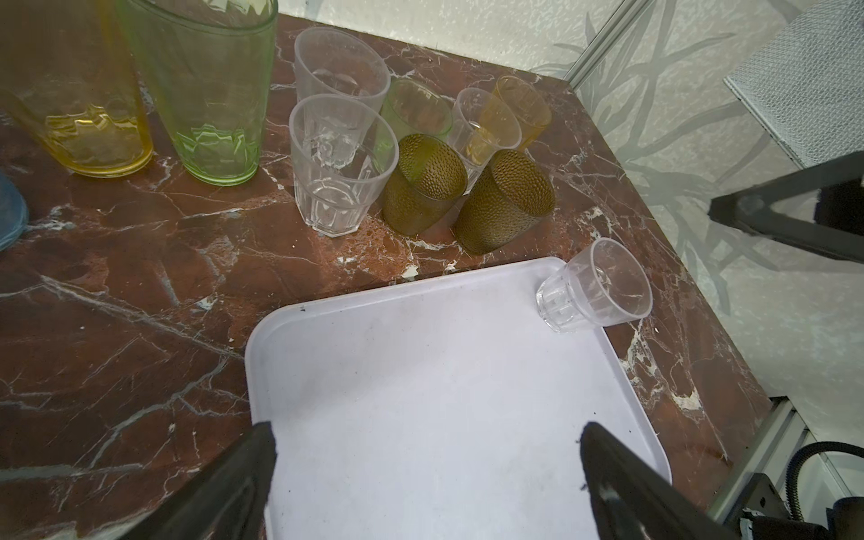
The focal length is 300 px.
Input: Should the marble at (x=151, y=263) be moved right or left so that it lands in the horizontal middle of the photo?
Output: right
Input: Is the tray at (x=427, y=400) within the 40 centimetres mark from the gripper's fingertips when measured in a straight line?
Output: yes
Input: In the image, is the marble at (x=151, y=263) up or down from the tray at (x=427, y=400)?
Output: up
Input: After a forward step of 7 centimetres, would the gripper's fingertips sit beyond the marble at (x=151, y=263)?
Output: no
